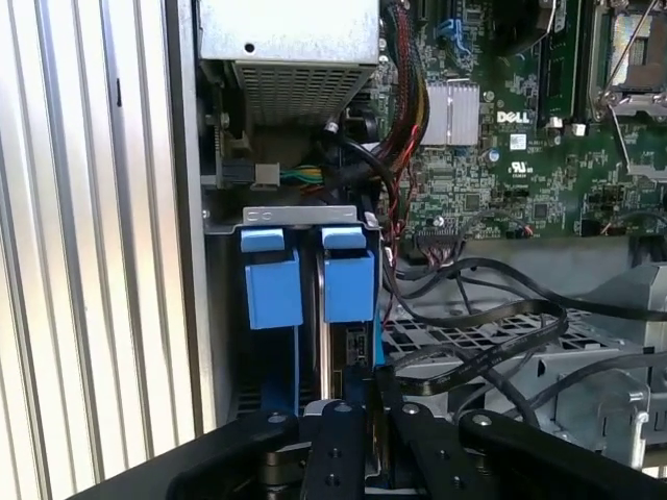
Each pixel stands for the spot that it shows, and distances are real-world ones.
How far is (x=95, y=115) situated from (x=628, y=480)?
1.064 ft

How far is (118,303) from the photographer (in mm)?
293

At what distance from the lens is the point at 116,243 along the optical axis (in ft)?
0.945

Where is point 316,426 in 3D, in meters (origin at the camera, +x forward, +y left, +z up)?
(0.107, 0.004, -0.044)

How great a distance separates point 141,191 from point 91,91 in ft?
0.238

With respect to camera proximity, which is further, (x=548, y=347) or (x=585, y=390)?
(x=548, y=347)

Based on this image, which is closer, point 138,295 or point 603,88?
point 138,295

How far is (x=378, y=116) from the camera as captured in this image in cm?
29.2

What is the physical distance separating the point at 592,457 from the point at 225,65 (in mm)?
156

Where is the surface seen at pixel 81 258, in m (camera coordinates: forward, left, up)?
(0.286, 0.175, -0.002)

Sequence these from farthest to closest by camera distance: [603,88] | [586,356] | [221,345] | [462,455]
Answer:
1. [603,88]
2. [586,356]
3. [221,345]
4. [462,455]

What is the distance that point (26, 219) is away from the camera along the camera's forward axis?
0.906ft

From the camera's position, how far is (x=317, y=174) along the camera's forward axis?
23.5 cm

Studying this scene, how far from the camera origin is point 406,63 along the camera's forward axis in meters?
0.224

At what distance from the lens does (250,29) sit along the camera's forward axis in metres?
0.139

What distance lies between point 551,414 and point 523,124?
8.22 inches

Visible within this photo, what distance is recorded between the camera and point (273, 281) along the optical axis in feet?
0.531

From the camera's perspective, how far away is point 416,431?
0.323ft

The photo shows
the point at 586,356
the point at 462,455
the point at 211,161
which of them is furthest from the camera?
the point at 586,356

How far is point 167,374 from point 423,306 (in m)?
0.204

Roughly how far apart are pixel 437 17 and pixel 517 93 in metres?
0.082

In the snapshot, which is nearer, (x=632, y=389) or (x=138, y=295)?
(x=632, y=389)

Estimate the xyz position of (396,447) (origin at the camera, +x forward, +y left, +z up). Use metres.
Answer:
(0.101, -0.016, -0.047)
